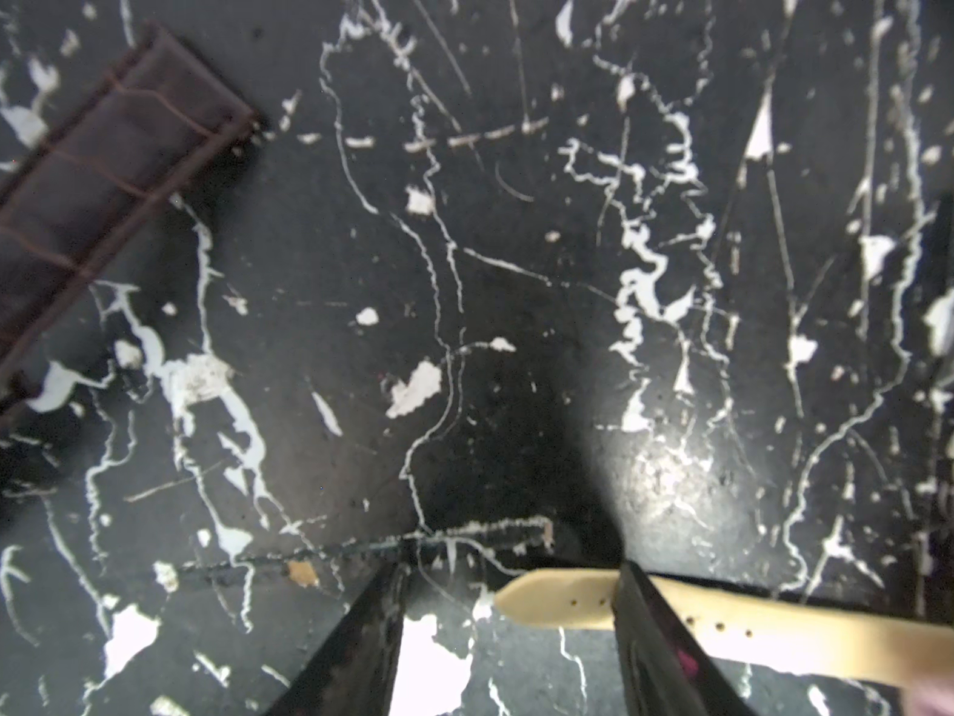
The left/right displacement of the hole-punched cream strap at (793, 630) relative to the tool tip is 6.3 cm to the right.
